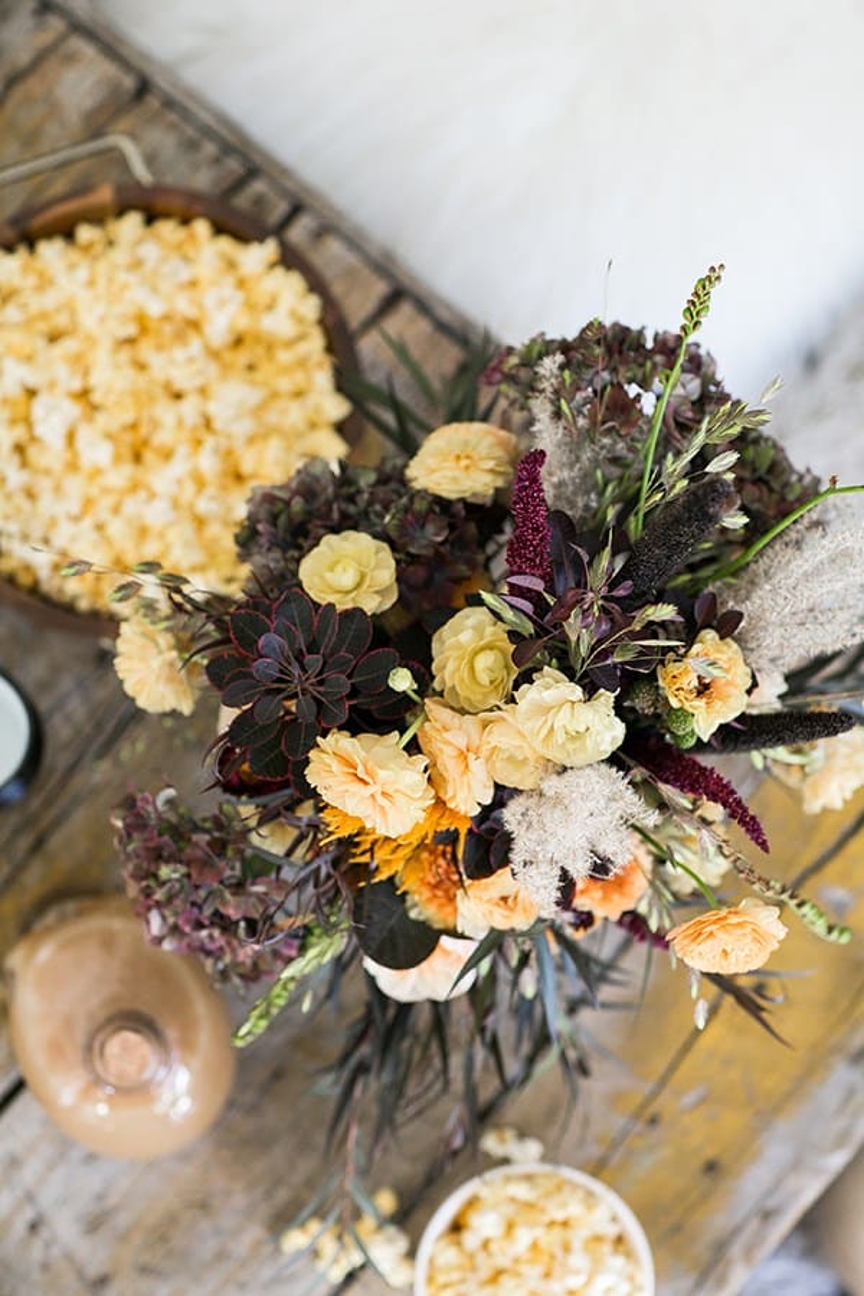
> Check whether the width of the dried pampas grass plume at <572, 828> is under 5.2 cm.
no
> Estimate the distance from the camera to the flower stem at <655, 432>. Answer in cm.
about 98.6 cm
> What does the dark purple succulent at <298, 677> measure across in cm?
about 9.9 cm
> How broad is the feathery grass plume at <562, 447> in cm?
about 3.2 cm
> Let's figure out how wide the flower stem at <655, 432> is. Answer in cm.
about 0.5 cm
